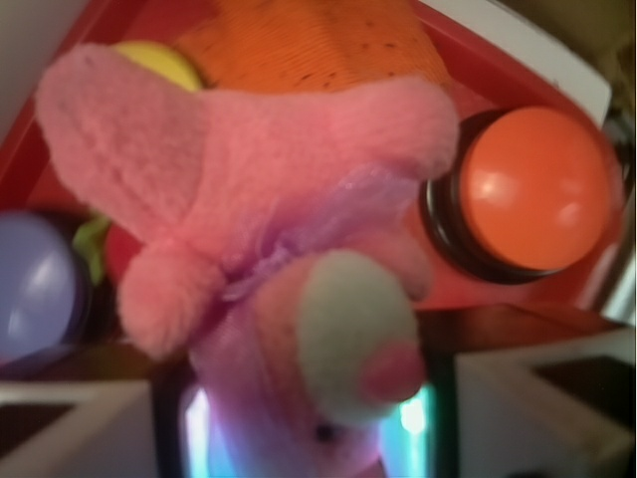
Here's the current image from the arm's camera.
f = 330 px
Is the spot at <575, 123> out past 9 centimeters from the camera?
Yes.
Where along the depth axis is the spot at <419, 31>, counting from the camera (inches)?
5.9
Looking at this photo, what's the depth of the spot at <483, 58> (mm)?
155
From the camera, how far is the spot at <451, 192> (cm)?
14.5
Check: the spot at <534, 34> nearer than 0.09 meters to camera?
No.
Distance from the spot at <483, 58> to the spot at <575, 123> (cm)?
5.4
